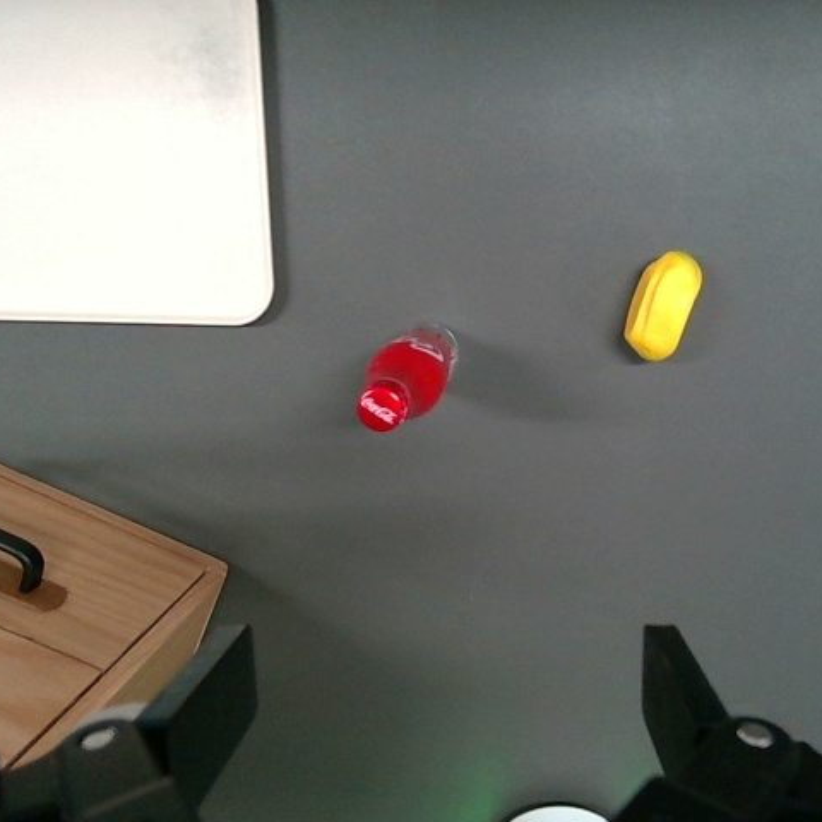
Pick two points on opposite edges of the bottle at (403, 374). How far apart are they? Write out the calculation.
Real span ≈ 5.0 cm
Opposite edges: (380, 351), (434, 405)
Apparent span = √((434 - 380)² + (405 - 351)²) = 76 px
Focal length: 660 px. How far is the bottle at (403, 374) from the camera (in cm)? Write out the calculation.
Distance = focal length × real span / apparent span = 660 × 5.0 / 76 = 43.4 cm
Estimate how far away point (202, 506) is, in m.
0.580
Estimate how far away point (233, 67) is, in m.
0.490
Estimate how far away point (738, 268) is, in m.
0.516
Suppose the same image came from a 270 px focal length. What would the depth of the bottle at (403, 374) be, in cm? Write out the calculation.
Distance = focal length × real span / apparent span = 270 × 5.0 / 76 = 17.8 cm
